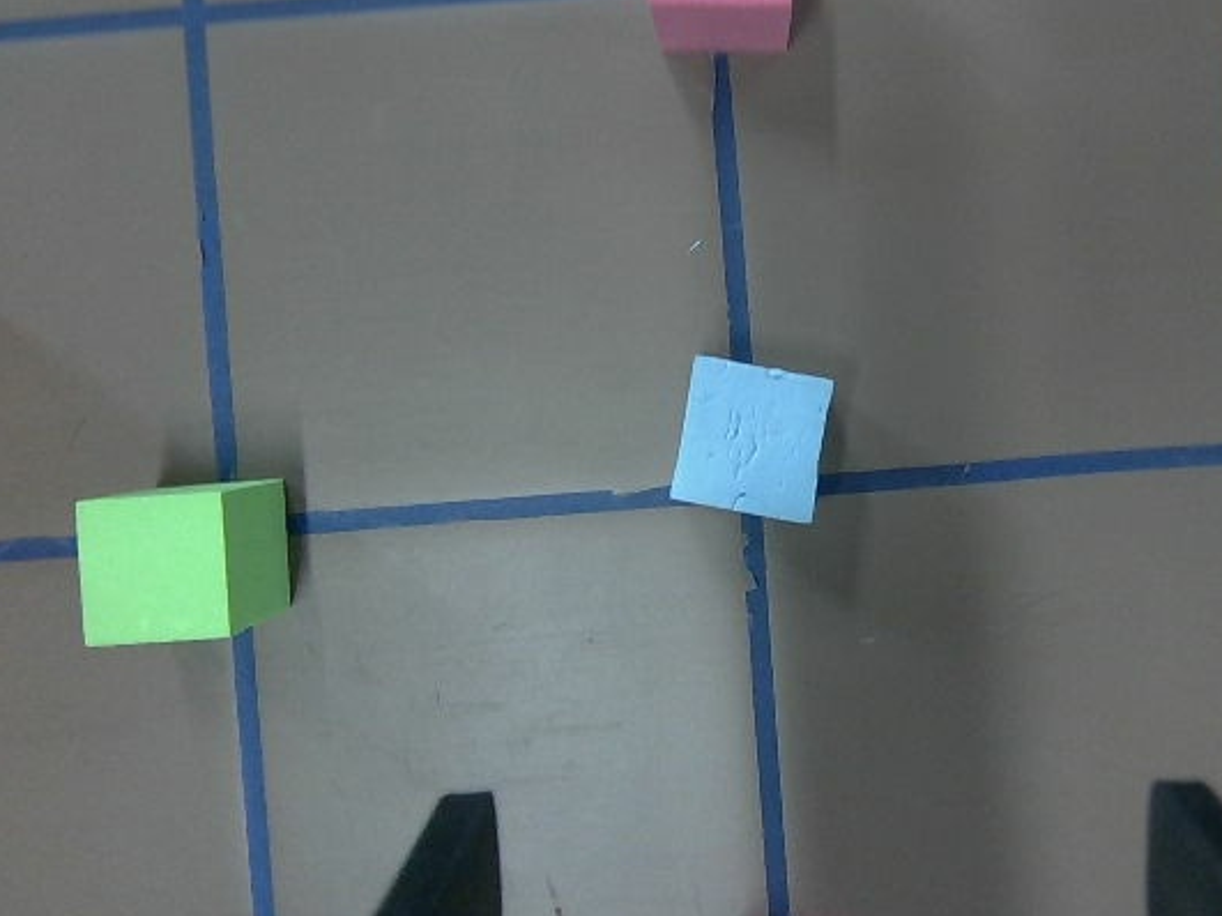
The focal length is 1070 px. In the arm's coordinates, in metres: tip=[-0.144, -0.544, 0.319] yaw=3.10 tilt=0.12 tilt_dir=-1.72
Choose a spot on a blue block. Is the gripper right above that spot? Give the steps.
Blue block: at (755, 422)
Going straight down, the gripper lands at: (758, 554)
Error right in the picture: about -0.001 m
Error up in the picture: about 0.060 m
Picture right, in the arm's axes = (cos(yaw), sin(yaw)) = (cos(3.10), sin(3.10)) = (-0.999, 0.042)
Picture up, in the arm's axes = (-sin(yaw), cos(yaw)) = (-0.042, -0.999)
Move = error right * picture right + error up * picture up = -0.001 * (-0.999, 0.042) + 0.060 * (-0.042, -0.999) = (-0.002, -0.060) m
New position = tip + move = (-0.144, -0.544) + (-0.002, -0.060) = (-0.146, -0.604) m
Length of the move = sqrt((-0.002)^2 + (-0.060)^2) = 0.060 m
Lined up (within 0.02 m)? 0.060 >= 0.02, so no
